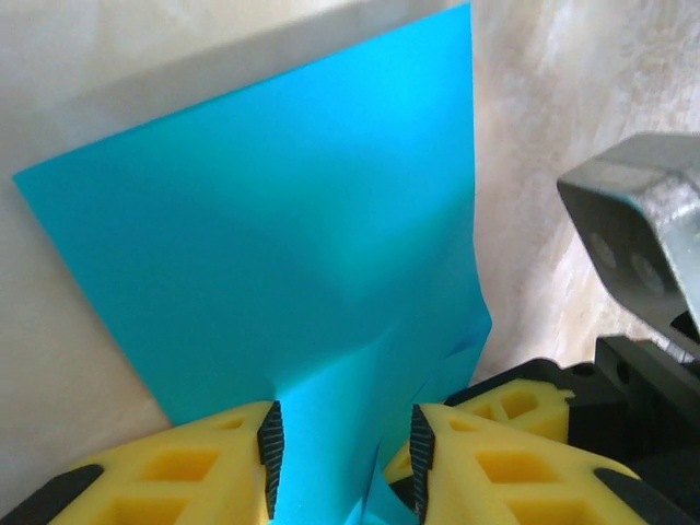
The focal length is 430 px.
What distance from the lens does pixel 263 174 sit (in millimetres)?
79

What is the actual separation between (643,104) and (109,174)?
26.3 cm

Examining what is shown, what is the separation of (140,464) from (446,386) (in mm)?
103

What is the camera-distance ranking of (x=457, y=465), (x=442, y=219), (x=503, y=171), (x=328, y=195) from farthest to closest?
(x=503, y=171) → (x=442, y=219) → (x=328, y=195) → (x=457, y=465)

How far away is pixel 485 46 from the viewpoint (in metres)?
0.12

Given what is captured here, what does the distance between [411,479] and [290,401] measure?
2.11 inches

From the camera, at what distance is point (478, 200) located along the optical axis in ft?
0.44

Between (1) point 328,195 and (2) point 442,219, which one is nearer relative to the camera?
(1) point 328,195

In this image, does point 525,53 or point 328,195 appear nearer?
point 328,195

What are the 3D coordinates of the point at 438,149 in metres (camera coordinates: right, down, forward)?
(0.025, -0.030, 0.111)

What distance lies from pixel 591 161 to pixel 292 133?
0.08 m

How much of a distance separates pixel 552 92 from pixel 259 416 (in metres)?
0.14

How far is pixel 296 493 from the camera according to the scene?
4.12 inches

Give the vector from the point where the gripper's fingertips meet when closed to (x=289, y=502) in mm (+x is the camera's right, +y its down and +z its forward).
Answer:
(-14, 23, 10)

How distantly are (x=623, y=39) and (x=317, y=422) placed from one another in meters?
0.20

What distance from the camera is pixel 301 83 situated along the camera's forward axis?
0.263 feet

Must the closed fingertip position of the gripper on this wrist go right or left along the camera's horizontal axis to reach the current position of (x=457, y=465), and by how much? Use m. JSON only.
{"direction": "right", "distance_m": 0.017}

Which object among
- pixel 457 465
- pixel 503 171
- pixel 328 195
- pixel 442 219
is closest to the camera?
pixel 457 465

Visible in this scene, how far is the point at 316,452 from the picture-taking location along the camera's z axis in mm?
105

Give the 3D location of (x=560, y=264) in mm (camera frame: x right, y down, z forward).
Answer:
(98, -1, 193)

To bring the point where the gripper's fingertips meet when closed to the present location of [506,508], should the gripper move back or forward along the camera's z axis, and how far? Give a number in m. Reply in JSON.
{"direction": "back", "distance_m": 0.039}

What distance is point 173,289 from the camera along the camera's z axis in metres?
0.07

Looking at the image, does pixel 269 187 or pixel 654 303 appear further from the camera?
pixel 654 303

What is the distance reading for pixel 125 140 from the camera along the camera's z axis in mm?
62

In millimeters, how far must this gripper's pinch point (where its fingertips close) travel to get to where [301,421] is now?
12

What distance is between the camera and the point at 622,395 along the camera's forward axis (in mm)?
121

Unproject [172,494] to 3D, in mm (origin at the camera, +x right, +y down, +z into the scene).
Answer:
(-23, 31, 58)
